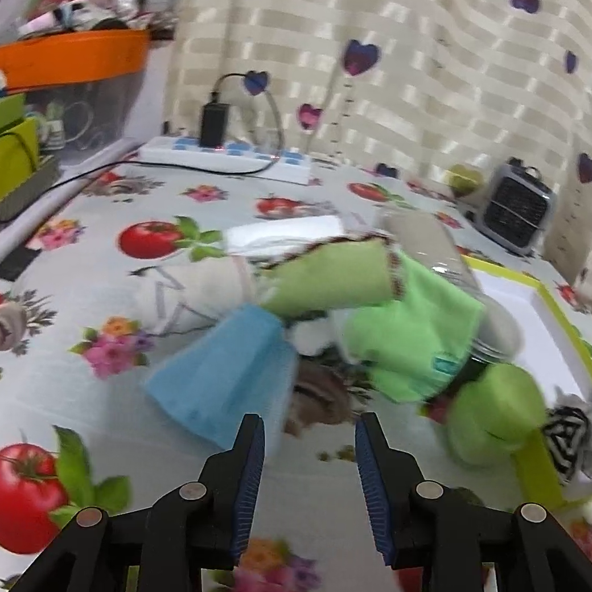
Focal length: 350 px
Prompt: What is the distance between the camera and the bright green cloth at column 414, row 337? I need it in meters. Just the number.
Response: 0.232

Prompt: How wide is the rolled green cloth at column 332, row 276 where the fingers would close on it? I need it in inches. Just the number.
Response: 1.8

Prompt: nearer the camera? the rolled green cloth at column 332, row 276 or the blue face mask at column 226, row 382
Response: blue face mask

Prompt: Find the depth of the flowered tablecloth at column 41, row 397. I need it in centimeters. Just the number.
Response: 17.4

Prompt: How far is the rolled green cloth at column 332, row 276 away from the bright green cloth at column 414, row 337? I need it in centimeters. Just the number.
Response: 7.0

